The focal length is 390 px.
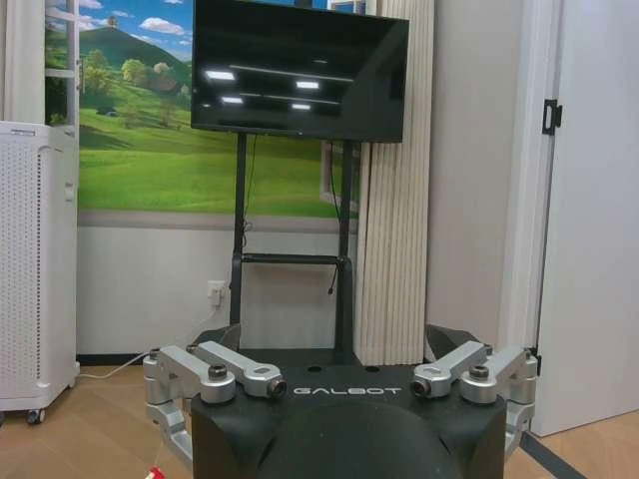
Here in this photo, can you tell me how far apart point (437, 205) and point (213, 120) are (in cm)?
114.3

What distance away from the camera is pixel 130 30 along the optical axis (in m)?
1.793

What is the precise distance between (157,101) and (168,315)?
3.423 ft

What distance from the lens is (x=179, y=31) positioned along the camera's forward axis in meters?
1.831

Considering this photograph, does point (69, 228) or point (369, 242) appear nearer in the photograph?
point (69, 228)

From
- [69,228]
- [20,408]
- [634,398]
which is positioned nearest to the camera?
[20,408]

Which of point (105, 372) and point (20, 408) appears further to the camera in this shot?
point (105, 372)

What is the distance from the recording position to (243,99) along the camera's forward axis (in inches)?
66.30

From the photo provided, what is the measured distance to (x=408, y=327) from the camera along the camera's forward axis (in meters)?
2.015

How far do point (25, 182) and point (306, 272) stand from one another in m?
1.242

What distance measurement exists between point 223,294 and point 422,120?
1336mm

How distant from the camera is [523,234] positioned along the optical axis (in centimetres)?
139.4

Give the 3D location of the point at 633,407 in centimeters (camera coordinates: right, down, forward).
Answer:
(137.0, 71.3, 164.9)

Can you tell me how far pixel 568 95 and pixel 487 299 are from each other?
816mm

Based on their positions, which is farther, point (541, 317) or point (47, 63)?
point (47, 63)

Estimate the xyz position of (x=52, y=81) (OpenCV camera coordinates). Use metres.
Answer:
(-1.187, -0.729, 1.751)

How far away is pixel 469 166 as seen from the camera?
1.704 meters

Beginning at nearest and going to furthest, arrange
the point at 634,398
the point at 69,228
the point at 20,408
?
the point at 20,408, the point at 69,228, the point at 634,398

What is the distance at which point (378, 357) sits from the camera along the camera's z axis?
1991mm

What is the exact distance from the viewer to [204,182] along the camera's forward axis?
6.270 feet

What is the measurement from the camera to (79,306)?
185.3 cm

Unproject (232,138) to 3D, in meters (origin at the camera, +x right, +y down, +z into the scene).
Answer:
(-0.403, -0.510, 1.914)

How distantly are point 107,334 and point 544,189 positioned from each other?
2.017 metres
